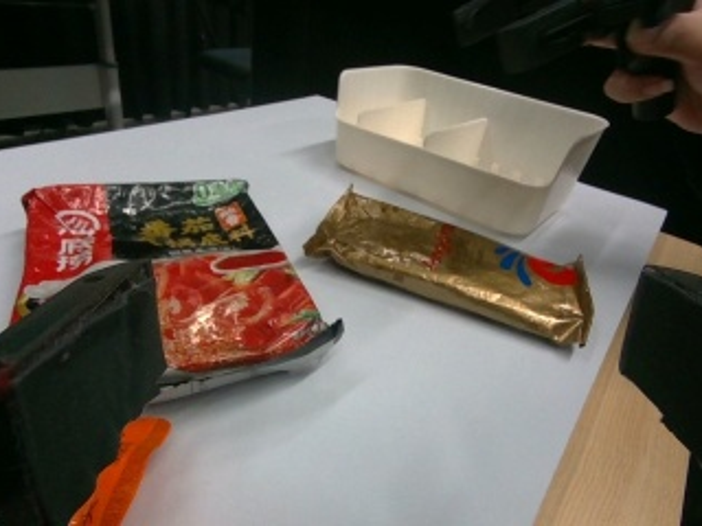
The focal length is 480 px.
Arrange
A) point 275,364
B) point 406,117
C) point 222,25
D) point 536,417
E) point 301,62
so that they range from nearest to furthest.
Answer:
1. point 275,364
2. point 536,417
3. point 406,117
4. point 301,62
5. point 222,25

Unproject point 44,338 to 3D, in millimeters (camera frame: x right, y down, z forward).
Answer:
(-40, 10, 62)

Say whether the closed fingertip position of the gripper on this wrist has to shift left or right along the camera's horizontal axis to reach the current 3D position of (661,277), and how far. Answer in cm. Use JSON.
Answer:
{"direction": "right", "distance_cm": 4.4}

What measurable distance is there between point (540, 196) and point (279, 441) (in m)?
0.287

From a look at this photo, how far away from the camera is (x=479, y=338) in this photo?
0.963 ft

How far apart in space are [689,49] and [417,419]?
25.5cm

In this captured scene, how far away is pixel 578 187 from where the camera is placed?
55.3 centimetres

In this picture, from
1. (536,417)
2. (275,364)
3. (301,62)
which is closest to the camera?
(275,364)

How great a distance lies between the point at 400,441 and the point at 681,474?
15.6cm

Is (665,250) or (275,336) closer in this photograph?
(275,336)

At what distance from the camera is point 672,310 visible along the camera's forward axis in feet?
0.255

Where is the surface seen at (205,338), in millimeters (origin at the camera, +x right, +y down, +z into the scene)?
(-66, 34, 214)

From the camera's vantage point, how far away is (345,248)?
324 mm

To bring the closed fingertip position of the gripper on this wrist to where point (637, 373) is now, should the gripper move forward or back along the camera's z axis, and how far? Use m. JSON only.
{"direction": "back", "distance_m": 0.028}

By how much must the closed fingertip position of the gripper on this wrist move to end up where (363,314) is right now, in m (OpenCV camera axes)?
(-0.001, 0.025, 0.184)

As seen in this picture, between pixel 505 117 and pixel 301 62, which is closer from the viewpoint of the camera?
pixel 505 117

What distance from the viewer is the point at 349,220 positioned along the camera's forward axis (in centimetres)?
35.1

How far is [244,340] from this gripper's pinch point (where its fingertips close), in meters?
0.124

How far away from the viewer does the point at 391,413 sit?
235 mm

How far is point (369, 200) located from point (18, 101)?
1688 millimetres

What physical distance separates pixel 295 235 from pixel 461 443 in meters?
0.203

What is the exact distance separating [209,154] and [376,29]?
852 millimetres

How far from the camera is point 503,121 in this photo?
0.498 metres

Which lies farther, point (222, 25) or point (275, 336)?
point (222, 25)

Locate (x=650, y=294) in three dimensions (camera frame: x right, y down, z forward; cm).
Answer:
(5.2, 0.5, 8.2)

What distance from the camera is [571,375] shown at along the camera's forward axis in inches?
10.92

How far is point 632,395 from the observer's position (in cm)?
29.6
